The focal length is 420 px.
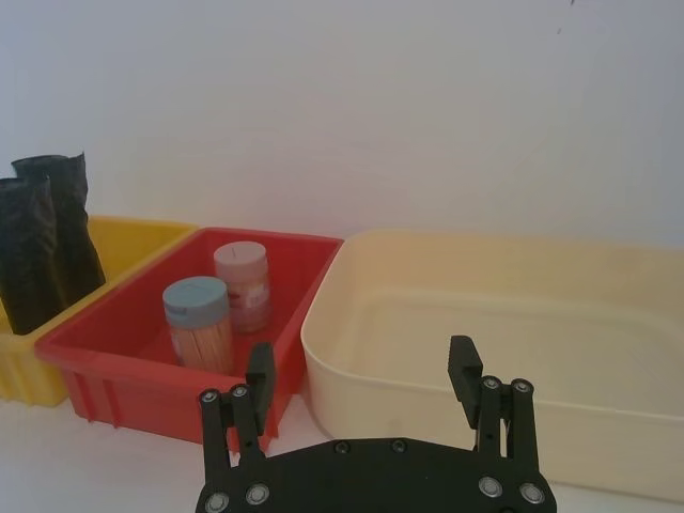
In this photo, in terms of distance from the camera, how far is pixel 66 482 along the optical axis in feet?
0.910

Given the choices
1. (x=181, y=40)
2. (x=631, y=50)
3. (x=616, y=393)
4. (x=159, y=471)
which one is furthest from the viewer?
(x=181, y=40)

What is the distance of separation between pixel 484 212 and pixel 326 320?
0.245m

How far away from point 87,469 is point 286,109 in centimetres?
39.3

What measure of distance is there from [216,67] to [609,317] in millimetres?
520

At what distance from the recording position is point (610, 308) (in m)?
0.456

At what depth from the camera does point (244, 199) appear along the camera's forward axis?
0.553 metres

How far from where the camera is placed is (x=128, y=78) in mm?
513

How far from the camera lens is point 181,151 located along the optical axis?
0.543m

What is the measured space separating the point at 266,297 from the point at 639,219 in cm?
41.8

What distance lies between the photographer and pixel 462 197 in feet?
1.619

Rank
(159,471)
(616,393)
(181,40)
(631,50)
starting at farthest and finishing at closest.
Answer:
(181,40) → (631,50) → (616,393) → (159,471)

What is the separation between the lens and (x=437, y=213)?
0.508m

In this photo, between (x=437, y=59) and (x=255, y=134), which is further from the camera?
(x=255, y=134)

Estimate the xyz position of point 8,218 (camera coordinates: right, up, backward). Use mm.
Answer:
(-276, 31, -344)

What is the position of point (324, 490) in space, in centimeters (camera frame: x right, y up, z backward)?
(-0.4, -5.6, -10.0)

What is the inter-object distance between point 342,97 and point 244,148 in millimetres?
139

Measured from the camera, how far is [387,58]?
1.465 feet

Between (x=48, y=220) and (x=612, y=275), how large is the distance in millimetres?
573

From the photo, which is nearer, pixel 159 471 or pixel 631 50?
pixel 159 471

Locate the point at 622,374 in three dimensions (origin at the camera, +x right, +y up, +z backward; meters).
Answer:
(0.249, -0.106, -0.371)

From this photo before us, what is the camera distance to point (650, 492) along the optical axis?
258mm

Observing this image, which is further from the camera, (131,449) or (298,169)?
(298,169)
